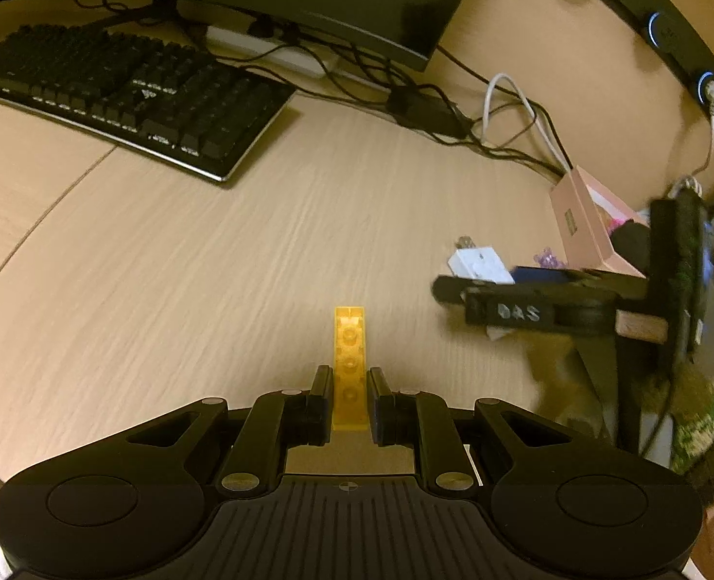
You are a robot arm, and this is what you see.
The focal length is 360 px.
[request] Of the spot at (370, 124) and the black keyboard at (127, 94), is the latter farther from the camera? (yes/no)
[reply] No
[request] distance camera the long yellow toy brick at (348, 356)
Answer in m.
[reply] 0.154 m
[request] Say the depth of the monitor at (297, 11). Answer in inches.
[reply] 11.2 in
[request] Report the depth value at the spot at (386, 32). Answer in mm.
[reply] 293 mm
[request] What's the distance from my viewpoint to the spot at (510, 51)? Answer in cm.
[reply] 38.8 cm
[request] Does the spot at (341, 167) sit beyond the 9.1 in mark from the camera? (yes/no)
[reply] Yes
